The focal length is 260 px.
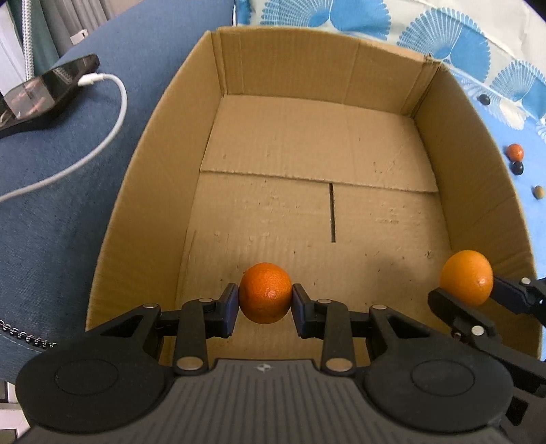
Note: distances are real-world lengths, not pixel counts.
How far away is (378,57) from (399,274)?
238mm

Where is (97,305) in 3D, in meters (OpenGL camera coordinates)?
(-0.085, -0.039, -0.103)

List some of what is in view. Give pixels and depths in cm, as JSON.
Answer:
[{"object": "blue cushion", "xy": [68, 212], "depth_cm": 12.9}]

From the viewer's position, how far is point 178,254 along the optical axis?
0.209 m

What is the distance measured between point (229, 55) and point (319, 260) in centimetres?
24.9

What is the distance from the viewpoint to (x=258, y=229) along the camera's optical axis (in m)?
0.228

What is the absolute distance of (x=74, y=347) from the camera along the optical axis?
0.174ft

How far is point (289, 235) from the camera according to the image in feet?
0.744

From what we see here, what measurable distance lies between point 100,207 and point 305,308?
0.490 feet

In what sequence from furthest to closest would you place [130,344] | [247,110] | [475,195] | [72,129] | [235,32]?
[247,110] > [235,32] > [475,195] > [72,129] > [130,344]

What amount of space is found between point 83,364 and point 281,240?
0.189m

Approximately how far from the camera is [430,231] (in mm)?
223

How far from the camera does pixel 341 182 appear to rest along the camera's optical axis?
24.8cm

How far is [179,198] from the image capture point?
20.6cm

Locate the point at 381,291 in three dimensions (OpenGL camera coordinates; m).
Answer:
(0.101, -0.056, -0.202)

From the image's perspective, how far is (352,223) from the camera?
231mm

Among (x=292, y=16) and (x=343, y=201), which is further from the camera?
(x=292, y=16)

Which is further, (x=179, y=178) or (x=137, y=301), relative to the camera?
(x=179, y=178)
